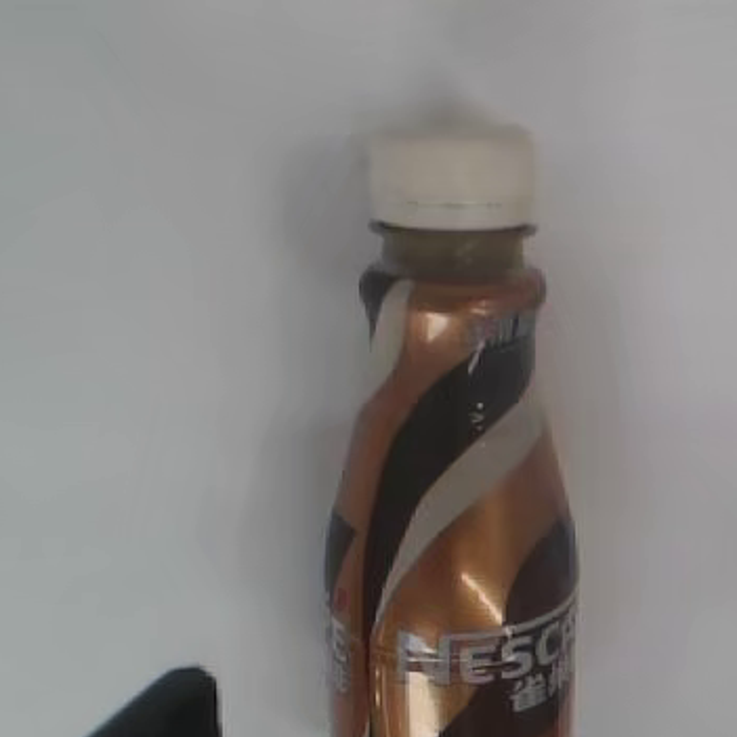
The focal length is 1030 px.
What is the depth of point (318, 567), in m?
0.26
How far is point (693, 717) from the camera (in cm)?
29.7
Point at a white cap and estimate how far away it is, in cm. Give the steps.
Location: (450, 177)
Edge pixels: (370, 177), (534, 177)
Apparent span = 534 - 370 = 164 px
True span ~ 3.0 cm
Distance = focal length * true span / apparent span = 1030 * 3.0 / 164 = 18.8 cm
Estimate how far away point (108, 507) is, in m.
0.24
